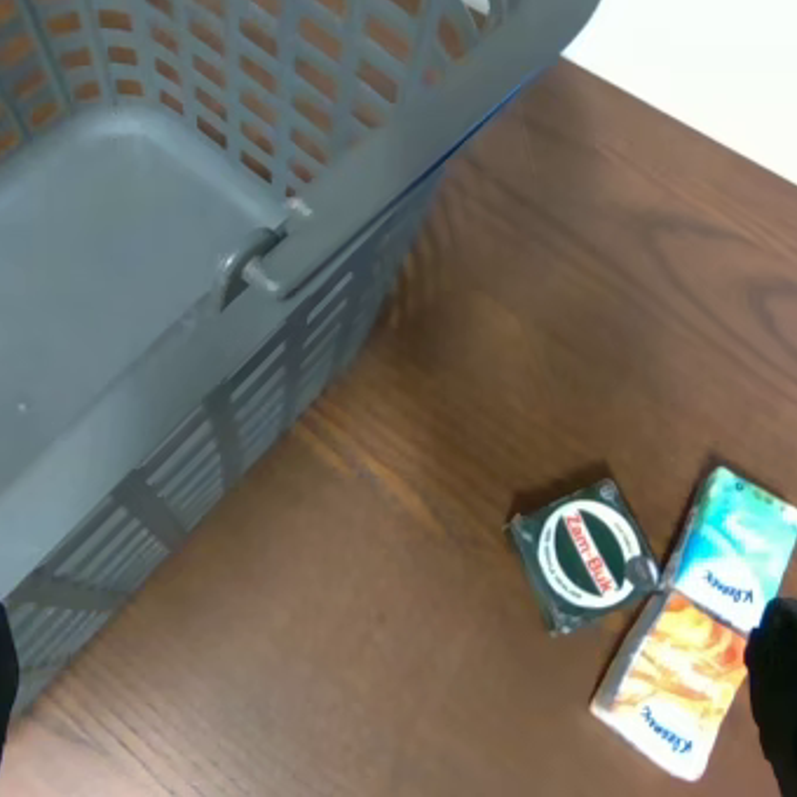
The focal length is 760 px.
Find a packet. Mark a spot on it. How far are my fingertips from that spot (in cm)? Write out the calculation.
Where the fingertips would meet: at (369, 645), depth: about 9.5 cm
Packet: at (676, 676), depth: about 37.5 cm
Ahead = object depth - fingertip depth = 37.5 - 9.5 = 28.0 cm
Right of the fingertips: about 14.9 cm
Down from the fingertips: about 11.5 cm
Distance = sqrt(ahead^2 + right^2 + down^2) = sqrt(28.0^2 + 14.9^2 + 11.5^2) = 33.7 cm
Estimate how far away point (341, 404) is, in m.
0.444
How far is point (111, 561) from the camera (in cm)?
27.2
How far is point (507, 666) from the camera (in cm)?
39.8
